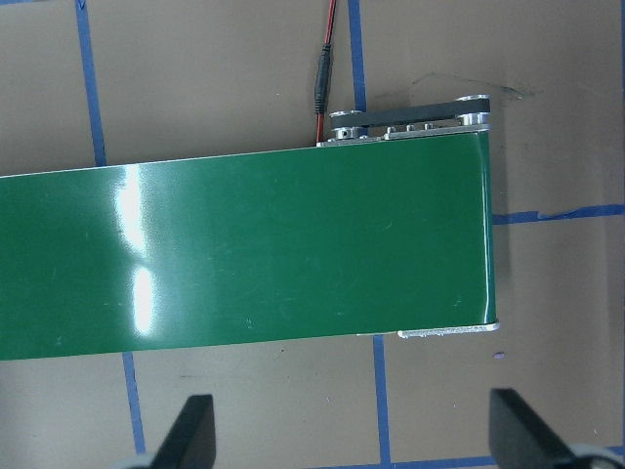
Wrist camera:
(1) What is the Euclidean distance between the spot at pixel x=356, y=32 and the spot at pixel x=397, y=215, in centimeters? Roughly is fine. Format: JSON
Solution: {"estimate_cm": 17}
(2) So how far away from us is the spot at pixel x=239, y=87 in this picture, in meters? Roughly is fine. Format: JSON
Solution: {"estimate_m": 0.41}
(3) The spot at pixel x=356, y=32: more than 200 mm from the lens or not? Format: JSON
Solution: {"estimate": true}
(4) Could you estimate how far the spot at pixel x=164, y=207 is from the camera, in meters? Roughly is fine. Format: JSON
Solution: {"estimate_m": 0.36}
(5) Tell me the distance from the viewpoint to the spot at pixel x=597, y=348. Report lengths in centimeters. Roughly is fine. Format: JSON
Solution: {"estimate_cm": 43}
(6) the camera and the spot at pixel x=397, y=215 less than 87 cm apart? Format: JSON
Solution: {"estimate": true}
